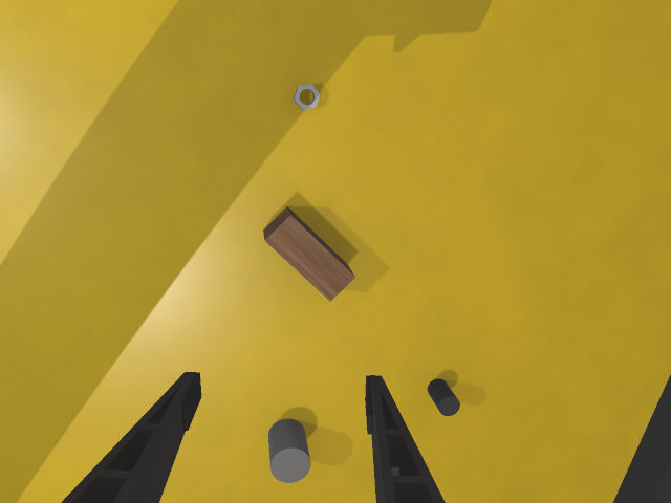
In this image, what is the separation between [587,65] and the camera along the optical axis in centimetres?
42.9

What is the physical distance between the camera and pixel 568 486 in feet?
1.74

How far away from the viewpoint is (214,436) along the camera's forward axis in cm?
46.2

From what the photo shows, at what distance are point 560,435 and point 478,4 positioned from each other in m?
0.37

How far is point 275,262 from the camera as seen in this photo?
1.417 feet

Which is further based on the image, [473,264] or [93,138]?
[473,264]

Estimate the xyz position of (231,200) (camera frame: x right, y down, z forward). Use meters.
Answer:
(-0.075, -0.037, 0.415)

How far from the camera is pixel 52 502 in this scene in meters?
0.46

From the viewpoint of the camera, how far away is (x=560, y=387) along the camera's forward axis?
1.642 ft

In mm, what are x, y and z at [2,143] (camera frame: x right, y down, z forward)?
(-222, -72, 382)

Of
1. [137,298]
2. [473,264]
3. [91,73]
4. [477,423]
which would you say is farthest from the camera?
[477,423]

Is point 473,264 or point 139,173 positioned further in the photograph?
point 473,264

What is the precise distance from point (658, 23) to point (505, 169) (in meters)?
0.15

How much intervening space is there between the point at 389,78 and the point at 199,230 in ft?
0.57

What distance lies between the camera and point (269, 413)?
464mm

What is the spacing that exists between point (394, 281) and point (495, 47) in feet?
0.62

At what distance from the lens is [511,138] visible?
1.427 ft
